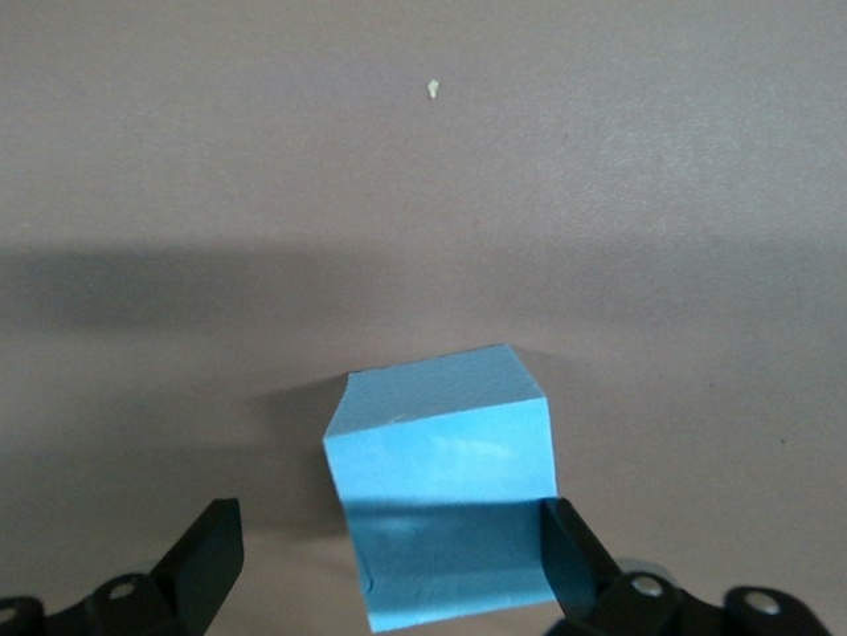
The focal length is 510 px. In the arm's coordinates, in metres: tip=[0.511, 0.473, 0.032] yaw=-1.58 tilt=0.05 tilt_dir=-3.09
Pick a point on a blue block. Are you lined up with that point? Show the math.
Blue block: pixel (440, 444)
Going straight down, the gripper lands at: (393, 506)
Gap right in the image ≈ 0.015 m
Gap up in the image ≈ 0.031 m
Image right, in the arm's axes = (cos(yaw), sin(yaw)) = (cos(-1.58), sin(-1.58)) = (-0.009, -1.000)
Image up, in the arm's axes = (-sin(yaw), cos(yaw)) = (1.000, -0.009)
Move = gap right · image right + gap up · image up = 0.015 · (-0.009, -1.000) + 0.031 · (1.000, -0.009) = (0.031, -0.015) m
Target = tip + move = (0.511, 0.473) + (0.031, -0.015) = (0.542, 0.458) m
Length of the move = √(0.031² + (-0.015)²) = 0.034 m
Lined up (within 0.02 m)? 0.034 ≥ 0.02, so no
